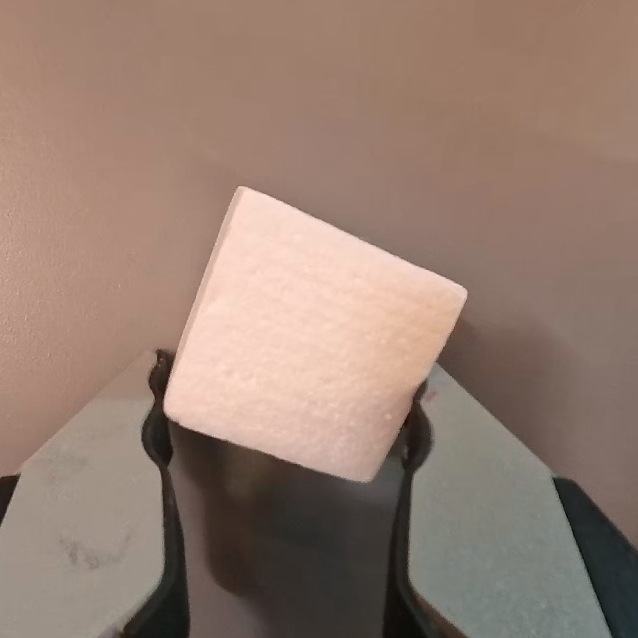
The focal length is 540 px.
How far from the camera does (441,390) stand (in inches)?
4.52

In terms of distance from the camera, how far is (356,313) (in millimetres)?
112

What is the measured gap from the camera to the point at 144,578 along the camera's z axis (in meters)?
0.067

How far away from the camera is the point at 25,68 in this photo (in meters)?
0.145

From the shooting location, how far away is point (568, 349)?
187mm
